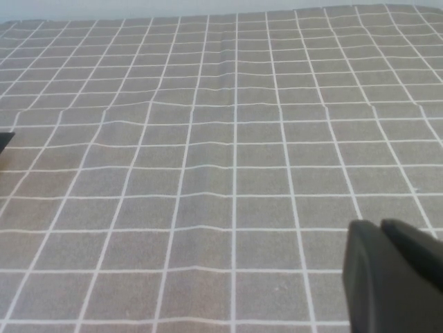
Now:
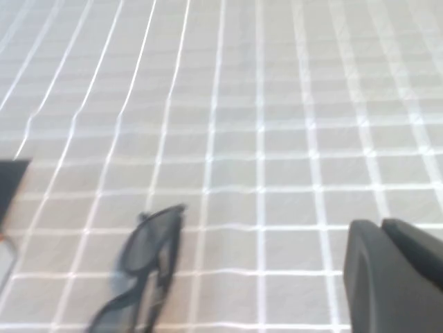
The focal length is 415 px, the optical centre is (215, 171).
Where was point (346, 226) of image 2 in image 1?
[314, 194]
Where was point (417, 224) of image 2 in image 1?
[380, 192]
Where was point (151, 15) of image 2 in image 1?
[140, 42]
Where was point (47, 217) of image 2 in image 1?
[28, 187]
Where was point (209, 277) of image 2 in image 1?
[183, 232]
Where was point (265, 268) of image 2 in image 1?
[237, 225]
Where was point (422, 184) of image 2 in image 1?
[385, 163]
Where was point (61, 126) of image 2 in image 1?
[48, 119]
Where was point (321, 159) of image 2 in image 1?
[292, 144]
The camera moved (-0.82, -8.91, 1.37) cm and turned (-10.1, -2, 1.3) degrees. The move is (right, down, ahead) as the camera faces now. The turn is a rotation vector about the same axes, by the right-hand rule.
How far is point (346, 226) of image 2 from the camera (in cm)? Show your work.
In image 1: (314, 194)
Lens distortion: small
With the camera's turn undone = (314, 194) rotated by (10.1, 2, -1.3) degrees = (330, 118)
Disparity in y = 118 - 226 = -108 px
Pixels from centre = 118 - 171 = -53 px
Depth = (focal length · move down - pixels from centre · move ahead) / disparity = (415 · (-8.91) - (-53) · 1.37) / (-108) = (-3697.65 - (-72.61)) / (-108) = -3625.04 / (-108) = 33.6 cm
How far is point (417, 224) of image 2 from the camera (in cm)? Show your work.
In image 1: (380, 192)
Lens distortion: small
With the camera's turn undone = (380, 192) rotated by (10.1, 2, -1.3) degrees = (398, 114)
Disparity in y = 114 - 224 = -110 px
Pixels from centre = 114 - 171 = -57 px
Depth = (focal length · move down - pixels from centre · move ahead) / disparity = (415 · (-8.91) - (-57) · 1.37) / (-110) = (-3697.65 - (-78.09)) / (-110) = -3619.56 / (-110) = 32.9 cm
